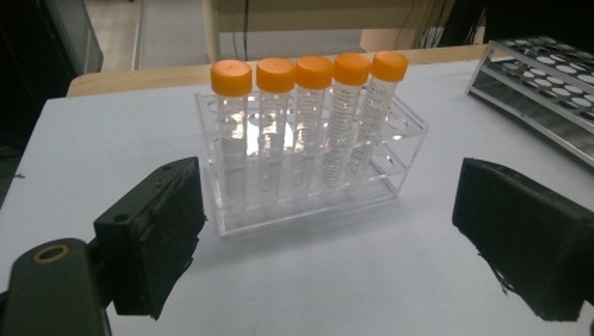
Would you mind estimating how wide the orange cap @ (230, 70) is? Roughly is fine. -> about 2 cm
